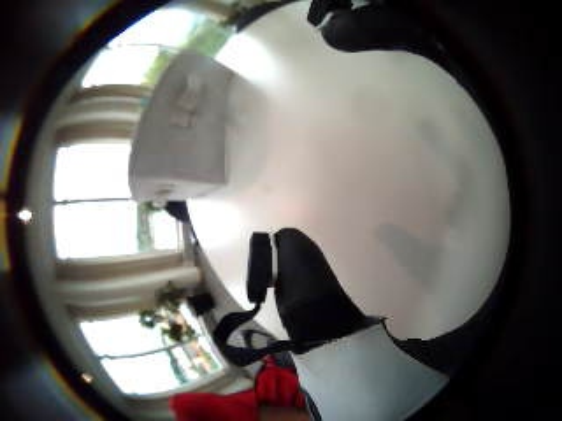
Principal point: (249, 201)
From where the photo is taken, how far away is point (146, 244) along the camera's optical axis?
205.4cm

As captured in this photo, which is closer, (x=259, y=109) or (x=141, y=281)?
(x=259, y=109)

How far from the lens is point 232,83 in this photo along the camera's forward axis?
0.868 ft

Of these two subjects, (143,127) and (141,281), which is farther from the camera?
(141,281)

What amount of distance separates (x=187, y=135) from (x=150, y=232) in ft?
8.81

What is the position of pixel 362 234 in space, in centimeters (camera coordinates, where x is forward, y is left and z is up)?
(10.5, -10.8, -3.1)

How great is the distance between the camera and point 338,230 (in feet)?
0.41

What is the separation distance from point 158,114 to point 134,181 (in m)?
0.12

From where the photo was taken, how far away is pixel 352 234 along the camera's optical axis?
0.370 ft

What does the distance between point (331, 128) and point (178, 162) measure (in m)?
0.22

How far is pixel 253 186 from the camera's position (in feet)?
0.70

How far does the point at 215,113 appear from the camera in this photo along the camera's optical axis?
0.25 meters

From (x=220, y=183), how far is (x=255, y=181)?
0.08 m

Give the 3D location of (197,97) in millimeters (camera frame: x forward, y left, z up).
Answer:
(219, 105, 211)

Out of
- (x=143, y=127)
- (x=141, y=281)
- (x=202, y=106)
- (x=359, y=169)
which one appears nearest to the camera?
(x=359, y=169)

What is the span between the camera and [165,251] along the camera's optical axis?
213.5 centimetres

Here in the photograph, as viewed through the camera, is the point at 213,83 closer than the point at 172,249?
Yes

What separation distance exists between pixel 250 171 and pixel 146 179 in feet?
0.54

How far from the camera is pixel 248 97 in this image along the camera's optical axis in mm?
222

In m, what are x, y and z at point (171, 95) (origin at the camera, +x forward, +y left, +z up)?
(0.185, 0.145, 0.197)

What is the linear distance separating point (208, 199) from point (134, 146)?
20.4 cm

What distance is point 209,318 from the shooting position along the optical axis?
6.225 feet

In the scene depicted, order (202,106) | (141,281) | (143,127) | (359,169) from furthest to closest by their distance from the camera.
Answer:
(141,281) > (202,106) > (143,127) > (359,169)
